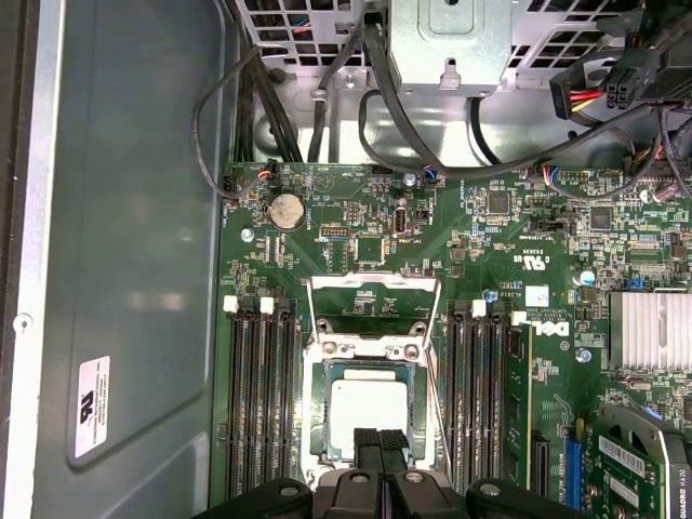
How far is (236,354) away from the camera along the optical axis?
24.7 cm

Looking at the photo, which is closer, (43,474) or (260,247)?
(43,474)

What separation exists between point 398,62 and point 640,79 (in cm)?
9.4

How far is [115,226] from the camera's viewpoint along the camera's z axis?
0.503ft

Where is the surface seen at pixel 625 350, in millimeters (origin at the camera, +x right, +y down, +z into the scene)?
(152, 47, 230)

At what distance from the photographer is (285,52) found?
0.249m

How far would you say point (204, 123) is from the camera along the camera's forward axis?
231mm

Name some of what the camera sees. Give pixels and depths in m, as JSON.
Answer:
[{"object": "white label", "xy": [94, 404], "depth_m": 0.143}, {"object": "circuit board", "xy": [357, 243], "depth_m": 0.251}, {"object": "cpu cover", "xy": [374, 278], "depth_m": 0.246}, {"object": "case wall", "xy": [131, 215], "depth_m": 0.164}]

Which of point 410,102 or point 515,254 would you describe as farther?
point 410,102

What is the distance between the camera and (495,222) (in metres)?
0.247

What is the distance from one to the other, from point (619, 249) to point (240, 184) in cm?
22.3

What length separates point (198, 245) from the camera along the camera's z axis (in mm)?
230

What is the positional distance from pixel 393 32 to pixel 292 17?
7.2 centimetres

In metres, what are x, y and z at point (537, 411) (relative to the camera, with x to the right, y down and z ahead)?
(0.109, 0.083, 0.241)

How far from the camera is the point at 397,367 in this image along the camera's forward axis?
240mm

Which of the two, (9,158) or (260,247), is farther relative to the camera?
(260,247)

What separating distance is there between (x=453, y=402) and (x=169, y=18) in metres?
0.239

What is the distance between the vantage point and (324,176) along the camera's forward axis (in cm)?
25.4
